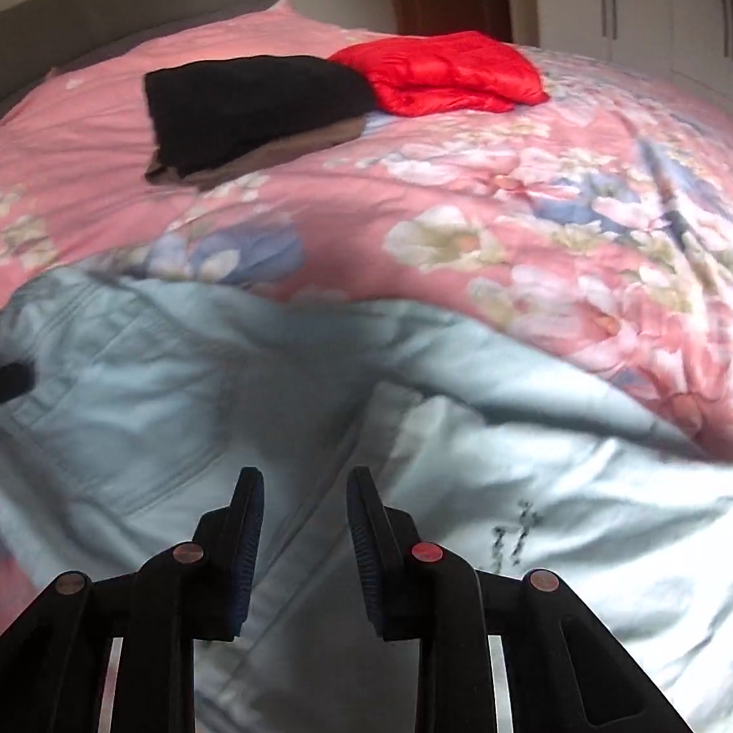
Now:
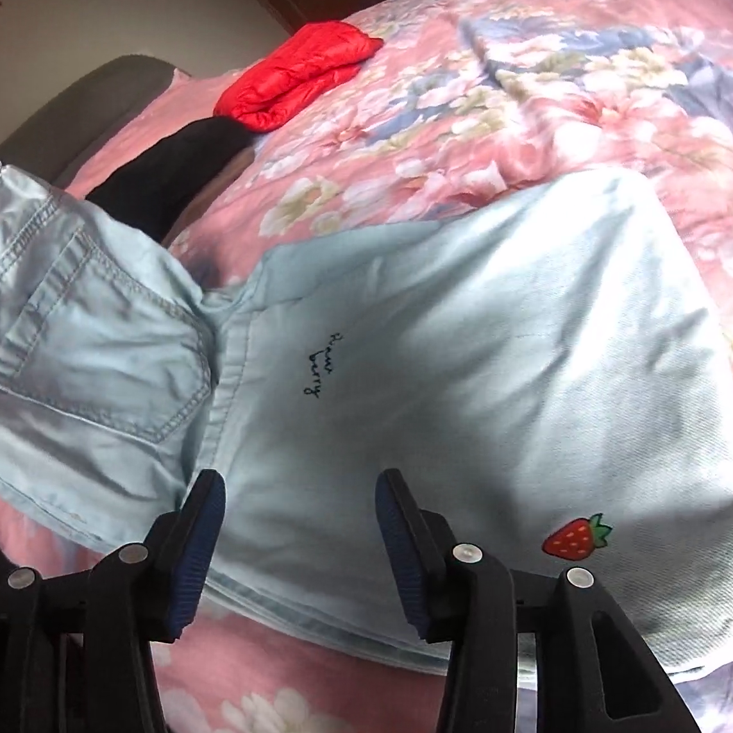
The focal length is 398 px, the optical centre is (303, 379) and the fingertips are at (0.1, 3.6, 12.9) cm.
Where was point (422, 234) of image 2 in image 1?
[637, 425]
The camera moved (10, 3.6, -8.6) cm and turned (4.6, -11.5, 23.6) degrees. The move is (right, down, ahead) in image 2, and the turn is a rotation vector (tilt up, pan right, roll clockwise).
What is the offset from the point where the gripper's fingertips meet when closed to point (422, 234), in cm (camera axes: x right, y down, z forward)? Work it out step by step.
Match in image 1: (637, 425)
Lens distortion: too large to triangulate
Estimated depth: about 17.6 cm
Right of the camera: about 5.7 cm
Down from the camera: about -7.0 cm
From the fingertips = (right, down, depth) - fingertips = (5.7, -7.0, 17.6) - (0.1, 3.6, 12.9) = (5.6, -10.6, 4.7) cm
Between the fingers? no
